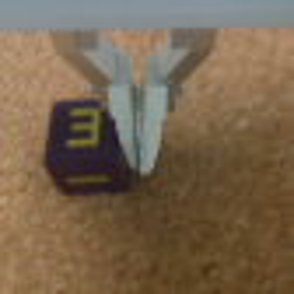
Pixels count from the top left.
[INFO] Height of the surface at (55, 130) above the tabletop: 0.037 meters
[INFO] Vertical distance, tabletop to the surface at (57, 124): 0.040 meters
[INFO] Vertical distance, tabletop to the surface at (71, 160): 0.029 meters
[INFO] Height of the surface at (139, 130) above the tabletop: 0.031 meters
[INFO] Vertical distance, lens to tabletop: 0.168 meters
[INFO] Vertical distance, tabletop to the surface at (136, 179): 0.000 meters
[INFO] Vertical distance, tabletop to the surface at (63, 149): 0.031 meters
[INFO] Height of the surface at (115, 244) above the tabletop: 0.000 meters
